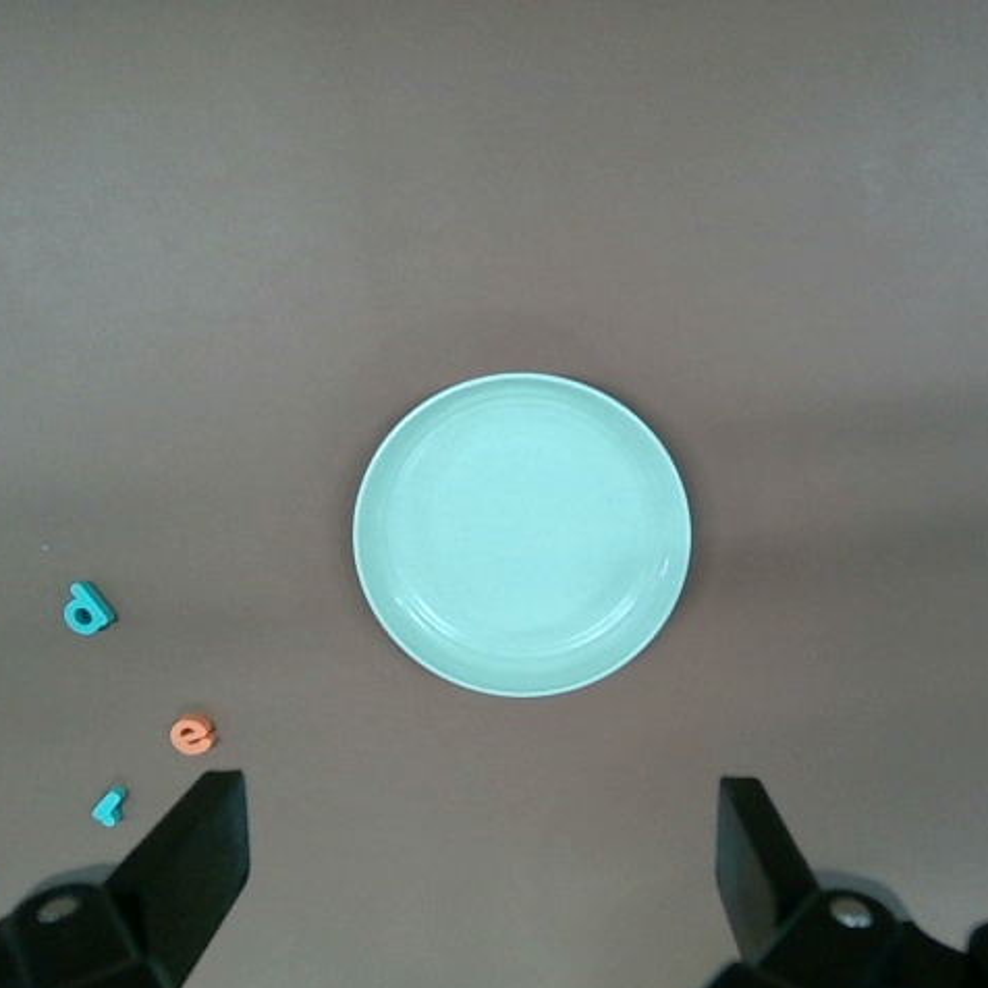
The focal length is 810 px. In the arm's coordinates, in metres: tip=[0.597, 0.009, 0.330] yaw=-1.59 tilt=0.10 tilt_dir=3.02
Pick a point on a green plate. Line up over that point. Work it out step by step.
Green plate: pixel (522, 534)
Spot straight below the gripper: (524, 482)
Gap right in the picture: about -0.002 m
Gap up in the picture: about -0.032 m
Picture right, in the arm's axes = (cos(yaw), sin(yaw)) = (cos(-1.59), sin(-1.59)) = (-0.019, -1.000)
Picture up, in the arm's axes = (-sin(yaw), cos(yaw)) = (1.000, -0.019)
Move = gap right * picture right + gap up * picture up = -0.002 * (-0.019, -1.000) + (-0.032) * (1.000, -0.019) = (-0.032, 0.003) m
New position = tip + move = (0.597, 0.009) + (-0.032, 0.003) = (0.565, 0.012) m
Distance to move = sqrt((-0.032)^2 + 0.003^2) = 0.032 m
Lined up before the move (within 0.02 m)? 0.032 >= 0.02, so no
